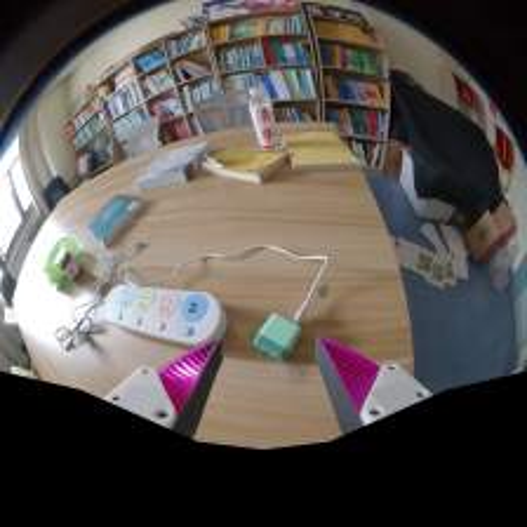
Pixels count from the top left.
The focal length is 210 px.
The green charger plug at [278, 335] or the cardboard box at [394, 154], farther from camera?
The cardboard box
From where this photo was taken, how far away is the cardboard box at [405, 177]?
Approx. 54.8 inches
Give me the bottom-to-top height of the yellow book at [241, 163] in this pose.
Approx. 1.3 inches
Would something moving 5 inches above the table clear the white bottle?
Nope
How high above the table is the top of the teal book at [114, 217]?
Approx. 0.8 inches
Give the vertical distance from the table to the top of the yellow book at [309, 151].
Approx. 0.7 inches
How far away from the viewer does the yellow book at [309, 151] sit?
Approx. 19.4 inches
